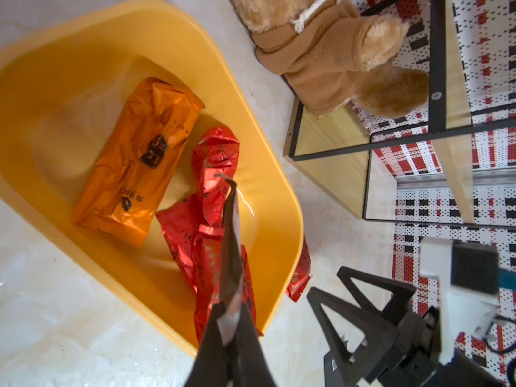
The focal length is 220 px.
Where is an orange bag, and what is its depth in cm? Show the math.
Location: (136, 157)
Opposite edges: (105, 232), (171, 85)
Apparent size = √((171 - 105)² + (232 - 85)²) = 161 px
Physical size ≈ 12.4 cm
Depth = focal length · physical size / apparent size = 220 · 12.4 / 161 = 16.9 cm
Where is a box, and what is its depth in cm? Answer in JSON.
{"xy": [49, 100], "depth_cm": 14.7}
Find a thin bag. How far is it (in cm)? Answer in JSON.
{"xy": [211, 258], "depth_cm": 18.0}
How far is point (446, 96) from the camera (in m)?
0.200
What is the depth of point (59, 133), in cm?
15.9
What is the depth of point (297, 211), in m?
0.234
